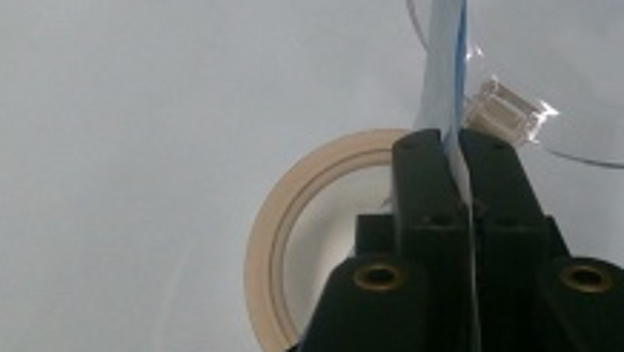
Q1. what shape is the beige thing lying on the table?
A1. a round ring

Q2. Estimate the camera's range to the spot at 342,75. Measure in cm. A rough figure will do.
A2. 28

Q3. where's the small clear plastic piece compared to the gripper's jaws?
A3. just beyond them, to the right

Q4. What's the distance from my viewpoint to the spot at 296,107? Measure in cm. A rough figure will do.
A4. 27

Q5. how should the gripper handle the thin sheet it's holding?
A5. keep a light, steady grip and move slowly so the sheet doesn't crease or tear.

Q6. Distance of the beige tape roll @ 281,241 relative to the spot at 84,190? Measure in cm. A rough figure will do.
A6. 13

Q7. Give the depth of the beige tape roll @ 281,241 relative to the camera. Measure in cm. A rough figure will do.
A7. 17

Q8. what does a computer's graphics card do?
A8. it does the work of drawing images and video for the screen.

